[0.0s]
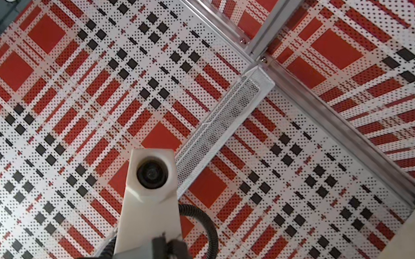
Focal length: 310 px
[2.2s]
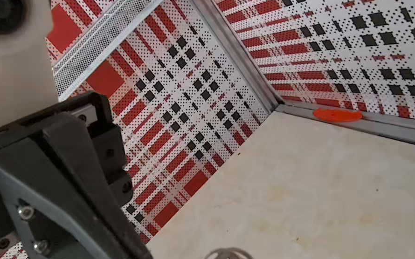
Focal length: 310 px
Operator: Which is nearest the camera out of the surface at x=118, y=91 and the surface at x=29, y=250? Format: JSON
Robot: {"estimate": "surface at x=29, y=250"}
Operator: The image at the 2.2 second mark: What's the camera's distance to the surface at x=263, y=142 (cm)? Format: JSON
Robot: {"estimate_cm": 77.1}
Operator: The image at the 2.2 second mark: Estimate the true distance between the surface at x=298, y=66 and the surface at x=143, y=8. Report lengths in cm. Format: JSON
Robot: {"estimate_cm": 35.0}
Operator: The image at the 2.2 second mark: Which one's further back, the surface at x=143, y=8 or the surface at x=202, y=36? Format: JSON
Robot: {"estimate": "surface at x=202, y=36"}
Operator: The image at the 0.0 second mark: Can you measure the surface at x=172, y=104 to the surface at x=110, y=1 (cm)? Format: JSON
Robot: {"estimate_cm": 28.9}
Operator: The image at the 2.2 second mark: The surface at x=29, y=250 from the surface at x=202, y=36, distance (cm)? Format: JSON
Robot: {"estimate_cm": 71.4}
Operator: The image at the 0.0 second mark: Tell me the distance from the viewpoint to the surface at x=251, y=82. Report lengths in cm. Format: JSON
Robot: {"estimate_cm": 68.0}
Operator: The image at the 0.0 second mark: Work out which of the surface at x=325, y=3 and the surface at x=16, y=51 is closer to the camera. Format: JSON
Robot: {"estimate": "surface at x=325, y=3"}
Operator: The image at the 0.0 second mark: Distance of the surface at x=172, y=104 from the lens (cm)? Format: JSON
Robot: {"estimate_cm": 75.0}
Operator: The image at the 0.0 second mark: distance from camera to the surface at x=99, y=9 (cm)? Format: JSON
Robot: {"estimate_cm": 75.9}
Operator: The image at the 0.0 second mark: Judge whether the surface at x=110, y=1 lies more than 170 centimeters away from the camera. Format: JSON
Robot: {"estimate": false}
